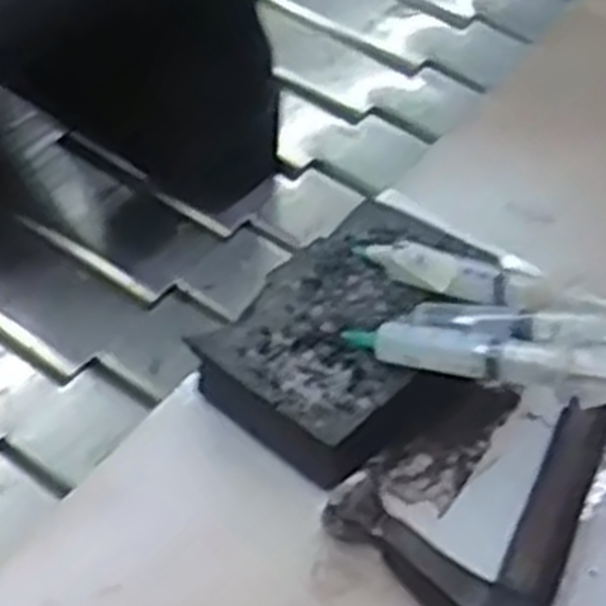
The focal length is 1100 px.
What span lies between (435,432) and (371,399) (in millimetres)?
47

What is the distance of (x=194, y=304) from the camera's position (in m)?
0.582

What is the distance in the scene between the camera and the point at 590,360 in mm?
397

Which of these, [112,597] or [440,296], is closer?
[112,597]

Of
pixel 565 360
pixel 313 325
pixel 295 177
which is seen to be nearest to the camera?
pixel 565 360

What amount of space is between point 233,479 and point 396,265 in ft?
0.384

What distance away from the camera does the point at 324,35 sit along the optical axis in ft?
2.415

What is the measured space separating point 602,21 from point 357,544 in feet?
1.390

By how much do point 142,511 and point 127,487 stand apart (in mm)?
13

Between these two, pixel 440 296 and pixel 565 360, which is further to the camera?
pixel 440 296

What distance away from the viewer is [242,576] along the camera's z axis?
1.379 feet

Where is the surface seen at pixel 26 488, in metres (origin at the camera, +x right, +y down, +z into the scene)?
(-0.128, 0.086, 0.503)

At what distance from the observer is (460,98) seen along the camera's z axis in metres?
0.719

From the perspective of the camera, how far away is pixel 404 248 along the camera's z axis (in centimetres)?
47.9

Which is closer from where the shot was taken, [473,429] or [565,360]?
[565,360]

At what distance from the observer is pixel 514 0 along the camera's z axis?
0.813 metres

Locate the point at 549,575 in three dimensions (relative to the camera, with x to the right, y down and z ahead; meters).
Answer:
(0.093, 0.102, 0.406)

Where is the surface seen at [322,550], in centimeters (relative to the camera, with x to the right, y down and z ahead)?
(0.8, 9.8, 42.9)

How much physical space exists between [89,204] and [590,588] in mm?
451

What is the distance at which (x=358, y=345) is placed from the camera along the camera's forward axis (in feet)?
1.494

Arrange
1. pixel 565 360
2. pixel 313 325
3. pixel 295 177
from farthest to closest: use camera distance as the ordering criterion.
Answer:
1. pixel 295 177
2. pixel 313 325
3. pixel 565 360

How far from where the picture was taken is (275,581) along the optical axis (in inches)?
16.53
